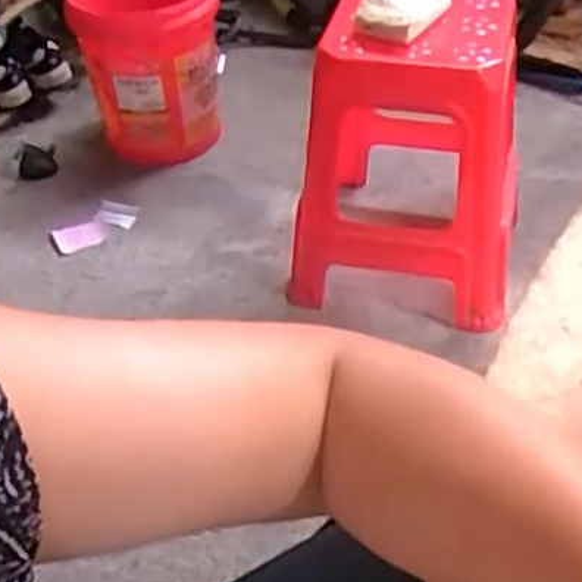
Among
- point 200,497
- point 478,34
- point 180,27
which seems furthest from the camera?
point 180,27

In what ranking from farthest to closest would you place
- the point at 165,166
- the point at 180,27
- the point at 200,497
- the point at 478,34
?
the point at 165,166
the point at 180,27
the point at 478,34
the point at 200,497

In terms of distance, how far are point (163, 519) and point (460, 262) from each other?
1094 mm

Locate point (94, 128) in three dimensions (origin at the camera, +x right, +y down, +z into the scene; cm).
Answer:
(-41.1, -34.0, 181.7)

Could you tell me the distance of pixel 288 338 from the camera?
36.1 cm

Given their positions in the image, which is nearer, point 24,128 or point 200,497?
point 200,497

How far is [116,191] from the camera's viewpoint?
1689 millimetres

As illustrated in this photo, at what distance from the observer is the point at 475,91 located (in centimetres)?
122.1

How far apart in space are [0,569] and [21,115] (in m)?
1.737

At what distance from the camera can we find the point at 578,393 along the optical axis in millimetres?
395

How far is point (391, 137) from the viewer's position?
5.300 feet

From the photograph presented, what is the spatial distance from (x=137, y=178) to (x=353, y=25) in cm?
63.4

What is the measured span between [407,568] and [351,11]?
1045mm

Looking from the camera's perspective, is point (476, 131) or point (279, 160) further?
point (279, 160)

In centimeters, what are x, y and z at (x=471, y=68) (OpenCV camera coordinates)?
(24.8, -30.7, 120.0)

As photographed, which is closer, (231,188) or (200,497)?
(200,497)

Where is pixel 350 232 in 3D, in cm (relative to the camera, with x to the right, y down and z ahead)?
(9.3, -9.1, 136.0)

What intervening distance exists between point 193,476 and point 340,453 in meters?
0.059

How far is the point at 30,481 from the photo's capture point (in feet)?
0.866

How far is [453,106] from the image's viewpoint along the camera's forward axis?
122.0 cm

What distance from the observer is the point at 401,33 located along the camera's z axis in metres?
1.202

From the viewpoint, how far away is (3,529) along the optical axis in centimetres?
25.6

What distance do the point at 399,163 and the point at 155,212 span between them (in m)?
0.475
